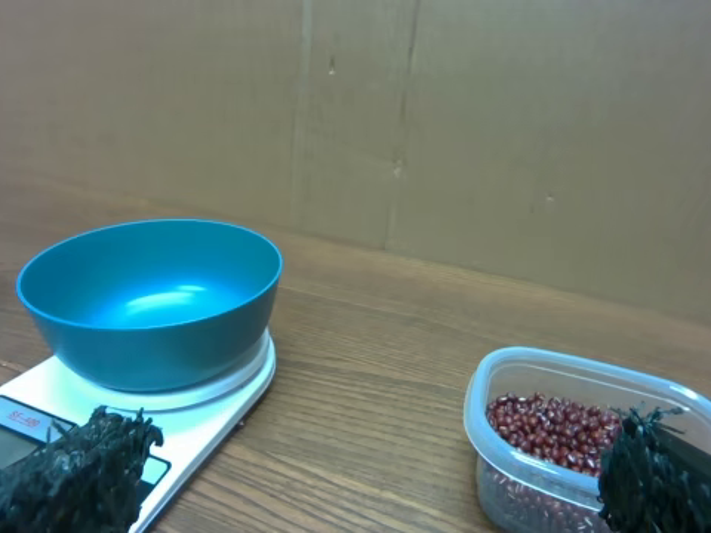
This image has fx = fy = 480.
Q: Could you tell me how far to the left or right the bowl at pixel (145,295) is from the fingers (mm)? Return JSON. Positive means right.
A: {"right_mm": -195}
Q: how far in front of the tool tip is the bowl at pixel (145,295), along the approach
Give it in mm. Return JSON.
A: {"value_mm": 274}
